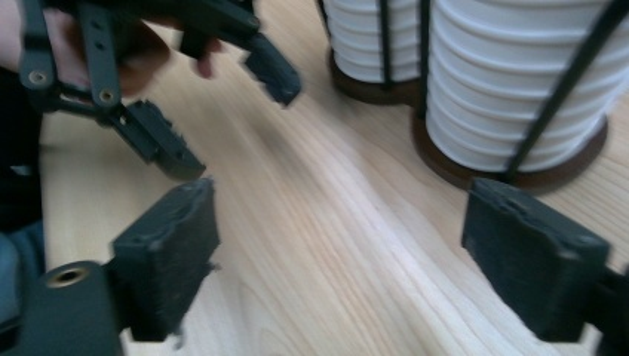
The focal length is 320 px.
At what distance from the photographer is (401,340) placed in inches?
6.25

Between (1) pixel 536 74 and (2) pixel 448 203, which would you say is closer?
(1) pixel 536 74

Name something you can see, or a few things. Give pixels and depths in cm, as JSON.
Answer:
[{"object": "cup stacks", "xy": [512, 82], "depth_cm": 12.9}]

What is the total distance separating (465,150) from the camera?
177mm

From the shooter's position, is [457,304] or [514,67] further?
[457,304]

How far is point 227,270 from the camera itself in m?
0.20

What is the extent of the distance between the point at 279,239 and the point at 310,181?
45 mm

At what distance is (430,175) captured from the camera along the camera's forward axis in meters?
0.20

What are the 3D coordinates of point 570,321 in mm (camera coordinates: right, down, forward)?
(52, 29, 65)

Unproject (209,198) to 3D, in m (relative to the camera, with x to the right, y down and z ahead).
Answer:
(-0.028, 0.005, 0.086)

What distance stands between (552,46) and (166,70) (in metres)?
0.34

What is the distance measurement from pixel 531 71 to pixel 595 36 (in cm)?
2.5

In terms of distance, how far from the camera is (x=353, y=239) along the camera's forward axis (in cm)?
19.3

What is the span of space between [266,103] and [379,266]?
6.58 inches

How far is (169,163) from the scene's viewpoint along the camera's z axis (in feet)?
0.46

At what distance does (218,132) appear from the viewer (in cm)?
27.2

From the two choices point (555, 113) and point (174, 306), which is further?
point (555, 113)

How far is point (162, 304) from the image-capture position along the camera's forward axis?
6.4 centimetres
